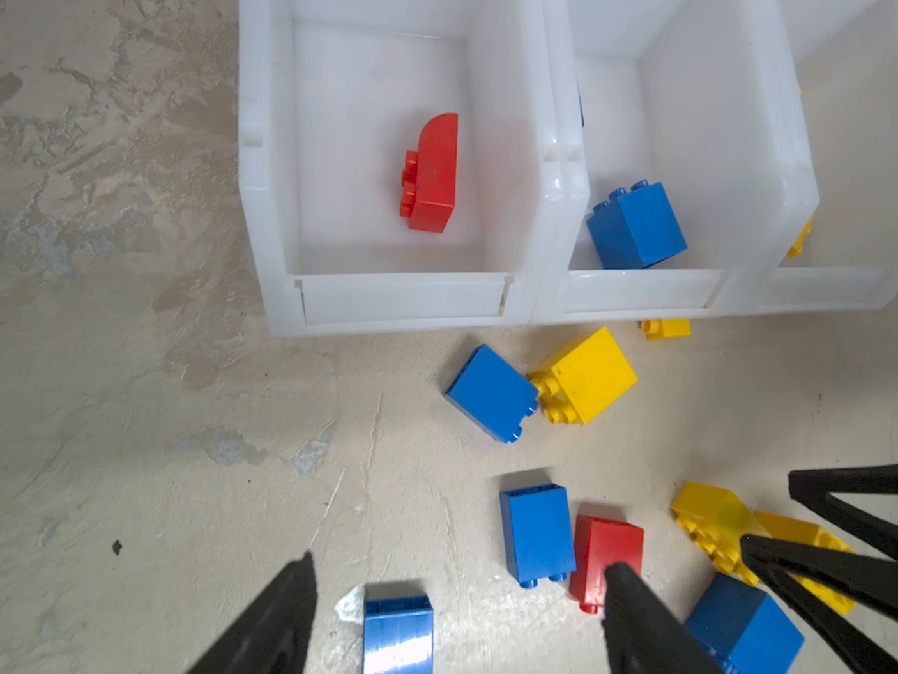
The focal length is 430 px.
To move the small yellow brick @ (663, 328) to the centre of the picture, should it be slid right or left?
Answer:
left
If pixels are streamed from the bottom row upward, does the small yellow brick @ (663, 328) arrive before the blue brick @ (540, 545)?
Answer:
no
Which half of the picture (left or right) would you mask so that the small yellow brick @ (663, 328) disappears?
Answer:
right
